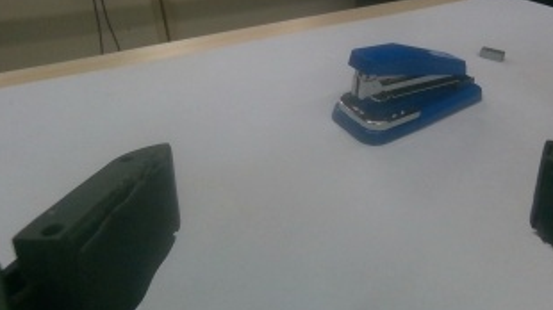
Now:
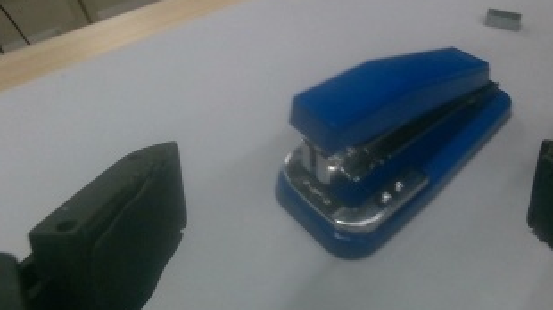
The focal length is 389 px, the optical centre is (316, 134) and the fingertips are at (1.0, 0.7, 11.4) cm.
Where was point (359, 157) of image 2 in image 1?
[381, 92]
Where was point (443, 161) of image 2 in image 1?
[431, 109]
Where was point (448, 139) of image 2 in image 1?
[436, 100]
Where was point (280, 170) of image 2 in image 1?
[335, 103]
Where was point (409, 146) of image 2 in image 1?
[411, 96]
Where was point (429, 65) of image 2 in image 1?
[429, 52]
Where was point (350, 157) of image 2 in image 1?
[377, 90]
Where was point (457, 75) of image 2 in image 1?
[445, 61]
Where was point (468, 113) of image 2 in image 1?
[451, 90]
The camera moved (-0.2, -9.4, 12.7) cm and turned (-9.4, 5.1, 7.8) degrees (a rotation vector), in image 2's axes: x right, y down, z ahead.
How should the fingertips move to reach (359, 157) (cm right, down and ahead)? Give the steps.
In image 1: (381, 92)
Lens distortion: small
Without the rotation = (381, 92) rotated by (9.4, -5.1, -7.8) degrees = (337, 20)
Parallax in y = 20 - 157 = -137 px
Pixels from centre = 20 - 134 = -114 px
Depth = (focal length * move down - pixels from centre * move ahead) / parallax = (389 * (-9.4) - (-114) * 12.7) / (-137) = (-3656.6 - (-1447.8)) / (-137) = -2208.8 / (-137) = 16.1 cm
Right of the camera = (x - centre x) * depth / focal length = (359 - 316) * 16.1 / 389 = 1.8 cm
Down from the camera = (y - centre y) * depth / focal length = (157 - 134) * 16.1 / 389 = 1.0 cm
Offset = (right, down, depth) - fingertips = (1.8, 1.0, 16.1) - (1.0, 0.7, 11.4) = (0.8, 0.3, 4.7) cm
If I closed now, would that point be between the fingertips? no
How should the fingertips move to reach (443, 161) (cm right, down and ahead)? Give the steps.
In image 1: (431, 109)
Lens distortion: small
Without the rotation = (431, 109) rotated by (9.4, -5.1, -7.8) degrees = (388, 32)
Parallax in y = 32 - 161 = -129 px
Pixels from centre = 32 - 134 = -102 px
Depth = (focal length * move down - pixels from centre * move ahead) / parallax = (389 * (-9.4) - (-102) * 12.7) / (-129) = (-3656.6 - (-1295.4)) / (-129) = -2361.2 / (-129) = 18.3 cm
Right of the camera = (x - centre x) * depth / focal length = (443 - 316) * 18.3 / 389 = 6.0 cm
Down from the camera = (y - centre y) * depth / focal length = (161 - 134) * 18.3 / 389 = 1.3 cm
Offset = (right, down, depth) - fingertips = (6.0, 1.3, 18.3) - (1.0, 0.7, 11.4) = (5.0, 0.6, 6.9) cm
If I closed now, would that point be between the fingertips? no
